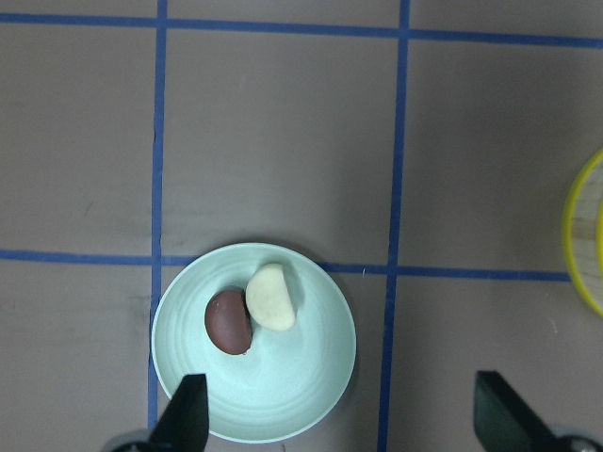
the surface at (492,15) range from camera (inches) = 17.1
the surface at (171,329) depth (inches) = 17.4
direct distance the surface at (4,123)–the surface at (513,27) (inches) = 20.6
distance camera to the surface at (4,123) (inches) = 17.4
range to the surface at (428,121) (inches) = 17.3
